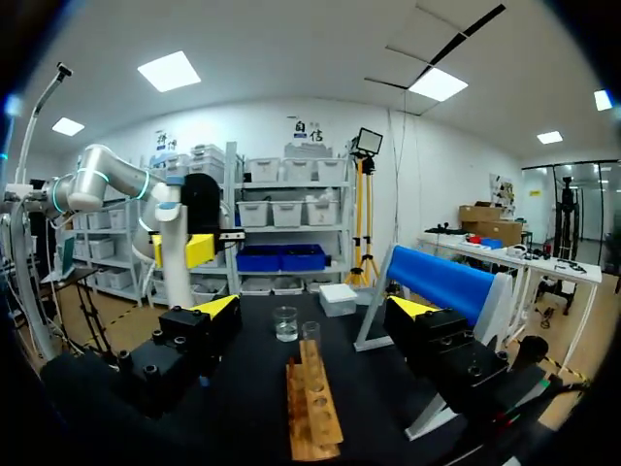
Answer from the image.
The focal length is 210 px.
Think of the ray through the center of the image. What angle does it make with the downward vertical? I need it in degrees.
83°

